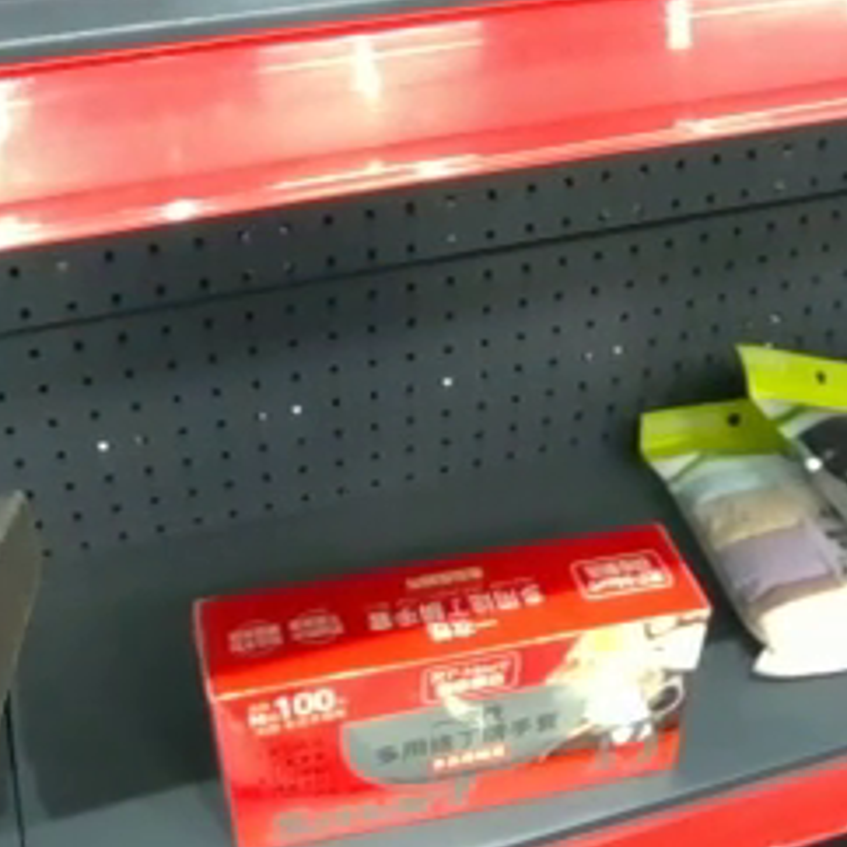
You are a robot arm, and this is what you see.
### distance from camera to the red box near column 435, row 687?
approximately 52.7 cm

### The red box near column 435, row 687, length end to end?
approximately 23.1 cm

